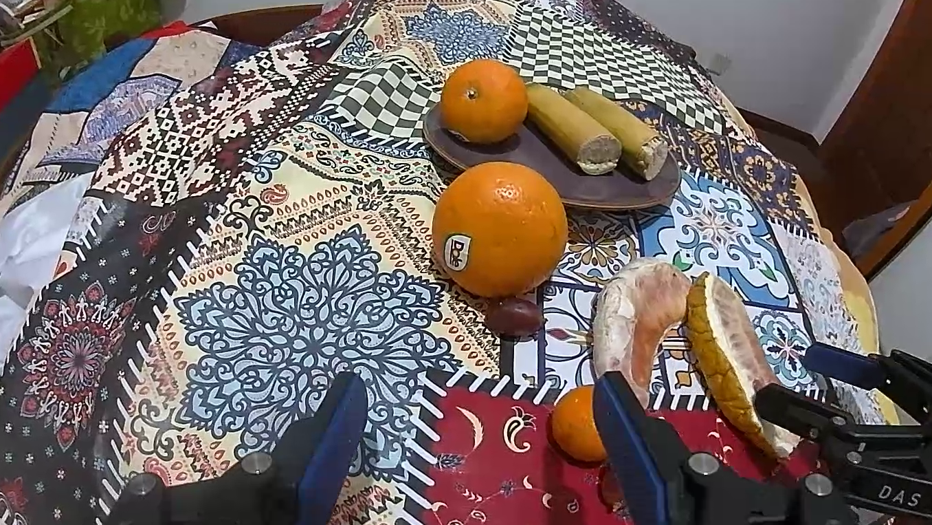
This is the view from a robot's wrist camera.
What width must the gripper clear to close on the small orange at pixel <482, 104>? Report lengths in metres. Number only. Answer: 0.061
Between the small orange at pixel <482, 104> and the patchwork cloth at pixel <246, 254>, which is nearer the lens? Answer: patchwork cloth
